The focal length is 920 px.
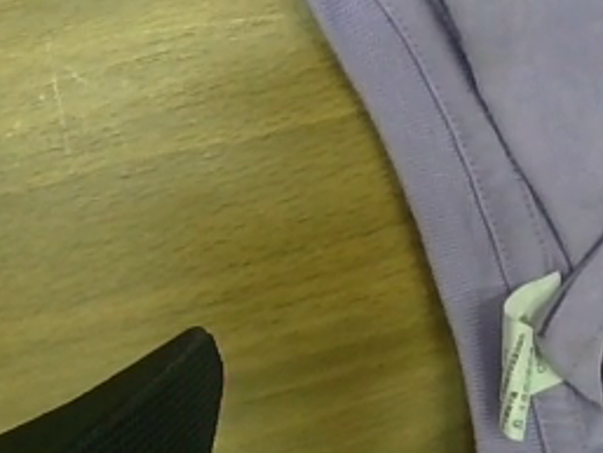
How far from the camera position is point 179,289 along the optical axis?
20.6cm

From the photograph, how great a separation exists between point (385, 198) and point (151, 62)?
0.057m

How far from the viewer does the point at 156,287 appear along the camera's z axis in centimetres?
20.7

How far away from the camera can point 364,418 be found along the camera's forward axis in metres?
0.210

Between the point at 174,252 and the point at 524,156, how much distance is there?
0.258 ft

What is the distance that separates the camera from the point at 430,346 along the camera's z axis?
20.7 centimetres

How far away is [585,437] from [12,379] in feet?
0.420

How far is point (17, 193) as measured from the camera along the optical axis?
0.204 m

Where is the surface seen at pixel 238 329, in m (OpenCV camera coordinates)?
(-0.013, 0.023, 0.208)

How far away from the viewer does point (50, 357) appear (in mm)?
209

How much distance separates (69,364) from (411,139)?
0.293ft

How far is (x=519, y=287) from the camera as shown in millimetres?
199

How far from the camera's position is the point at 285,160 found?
202 mm

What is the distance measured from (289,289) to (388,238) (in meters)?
0.025

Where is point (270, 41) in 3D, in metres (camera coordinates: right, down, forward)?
(-0.006, -0.039, 0.198)

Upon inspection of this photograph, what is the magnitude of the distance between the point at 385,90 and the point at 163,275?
6.3cm

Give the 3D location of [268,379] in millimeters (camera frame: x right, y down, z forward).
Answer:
(-7, 34, 209)

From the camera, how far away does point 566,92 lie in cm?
19.5
